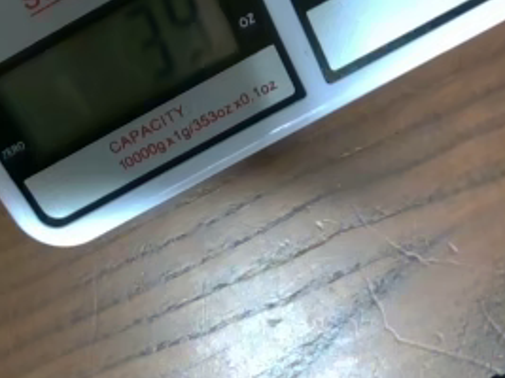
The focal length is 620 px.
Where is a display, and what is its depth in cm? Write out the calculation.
Pixel: (89, 82)
Edge pixels: (16, 123), (221, 9)
Size in pixels = √((221 - 16)² + (123 - 9)²) = 235 px
Real size ≈ 5.2 cm
Distance = focal length · real size / size in pixels = 620 · 5.2 / 235 = 13.7 cm
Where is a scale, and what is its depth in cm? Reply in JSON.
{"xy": [137, 16], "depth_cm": 13.2}
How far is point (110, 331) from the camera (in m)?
0.170
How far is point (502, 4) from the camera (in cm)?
13.9
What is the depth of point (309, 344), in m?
0.173
